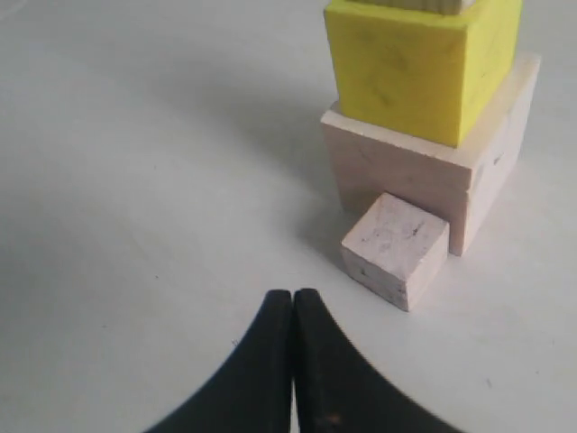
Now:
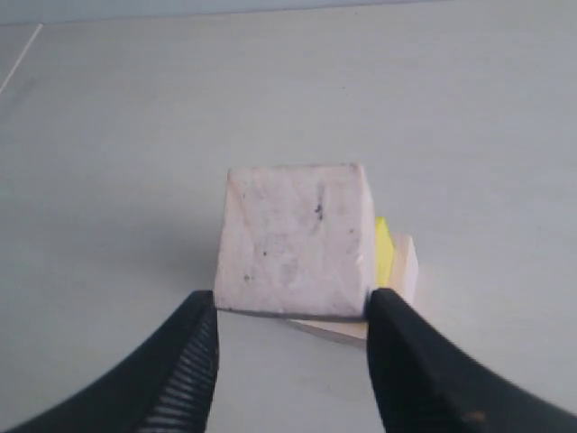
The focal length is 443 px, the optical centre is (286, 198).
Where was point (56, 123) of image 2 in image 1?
out of view
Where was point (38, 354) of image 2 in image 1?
[28, 147]
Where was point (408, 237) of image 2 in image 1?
[535, 56]
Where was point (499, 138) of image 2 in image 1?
out of view
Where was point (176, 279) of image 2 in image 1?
[203, 112]
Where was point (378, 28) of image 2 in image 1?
out of view
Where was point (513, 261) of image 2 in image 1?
out of view
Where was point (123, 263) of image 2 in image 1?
[155, 88]
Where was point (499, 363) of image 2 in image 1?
out of view
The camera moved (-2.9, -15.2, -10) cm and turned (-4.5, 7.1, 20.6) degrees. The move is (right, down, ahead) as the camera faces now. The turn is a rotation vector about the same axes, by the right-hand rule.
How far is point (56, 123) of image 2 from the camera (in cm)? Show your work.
In image 1: out of view, so can't triangulate
Estimated depth: about 65.3 cm
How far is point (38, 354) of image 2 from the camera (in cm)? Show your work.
In image 1: (28, 147)
Lens distortion: small
With the camera's turn undone = (28, 147) rotated by (4.5, -7.1, -20.6) degrees = (-60, 220)
Parallax in y = 220 - 354 = -134 px
Pixels from centre = 220 - 198 = 22 px
Depth = (focal length * move down - pixels from centre * move ahead) / parallax = (443 * (-15.2) - 22 * (-10)) / (-134) = (-6733.6 - (-220)) / (-134) = -6513.6 / (-134) = 48.6 cm
